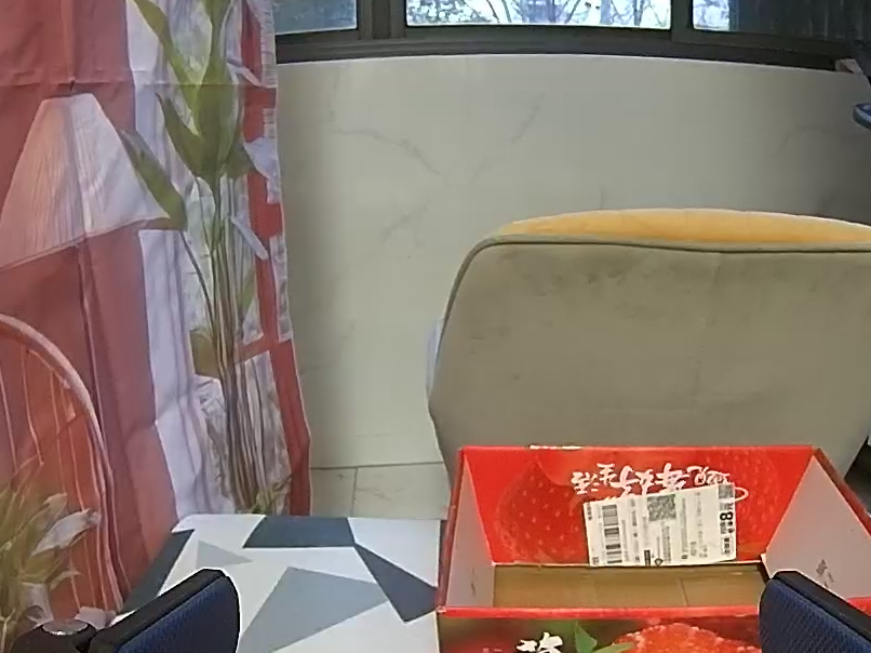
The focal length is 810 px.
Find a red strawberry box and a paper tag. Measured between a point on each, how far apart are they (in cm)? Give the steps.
Red strawberry box: pixel (592, 573), depth ≈ 68.7 cm
Paper tag: pixel (687, 524), depth ≈ 67.7 cm
Difference across the image ≈ 9.2 cm
Depth difference = 68.7 - 67.7 = 1.0 cm
Straight-line distance = √(difference across the image² + depth difference²) = √(9.2² + 1.0²) = 9.3 cm
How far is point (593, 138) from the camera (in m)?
1.80
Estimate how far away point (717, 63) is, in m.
1.77
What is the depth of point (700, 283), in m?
0.64
